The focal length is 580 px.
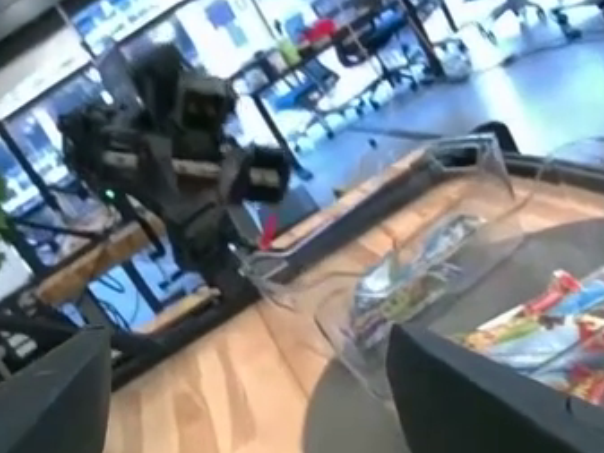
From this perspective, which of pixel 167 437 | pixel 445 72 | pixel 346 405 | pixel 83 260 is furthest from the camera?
pixel 445 72

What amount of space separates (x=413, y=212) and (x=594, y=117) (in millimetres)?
2630

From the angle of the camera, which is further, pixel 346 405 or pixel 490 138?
pixel 490 138

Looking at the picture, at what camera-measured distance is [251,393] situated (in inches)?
23.89

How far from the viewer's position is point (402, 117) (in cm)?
474.2

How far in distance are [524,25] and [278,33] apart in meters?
1.827

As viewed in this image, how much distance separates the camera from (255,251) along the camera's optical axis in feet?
2.675

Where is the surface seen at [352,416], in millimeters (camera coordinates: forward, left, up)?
(496, -41, -160)

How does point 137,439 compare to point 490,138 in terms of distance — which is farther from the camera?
point 490,138

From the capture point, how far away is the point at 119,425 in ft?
2.256

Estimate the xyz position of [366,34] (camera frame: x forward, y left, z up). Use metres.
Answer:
(4.862, -0.488, 1.521)

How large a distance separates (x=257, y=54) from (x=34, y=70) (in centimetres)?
185.1

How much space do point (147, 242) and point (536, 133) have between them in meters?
2.257

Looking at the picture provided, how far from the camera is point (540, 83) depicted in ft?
12.777

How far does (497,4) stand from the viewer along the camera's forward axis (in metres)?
4.912

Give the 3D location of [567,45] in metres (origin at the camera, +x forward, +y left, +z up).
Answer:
(4.241, -1.731, 1.194)

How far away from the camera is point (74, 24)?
15.161 ft

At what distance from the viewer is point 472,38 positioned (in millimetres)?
4958

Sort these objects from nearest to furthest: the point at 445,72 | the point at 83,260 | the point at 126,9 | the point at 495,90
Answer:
the point at 83,260 < the point at 495,90 < the point at 126,9 < the point at 445,72

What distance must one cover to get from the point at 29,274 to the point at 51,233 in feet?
0.691

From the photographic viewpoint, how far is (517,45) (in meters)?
4.620

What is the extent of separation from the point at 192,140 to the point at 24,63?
4790 millimetres

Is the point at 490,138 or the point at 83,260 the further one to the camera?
the point at 83,260
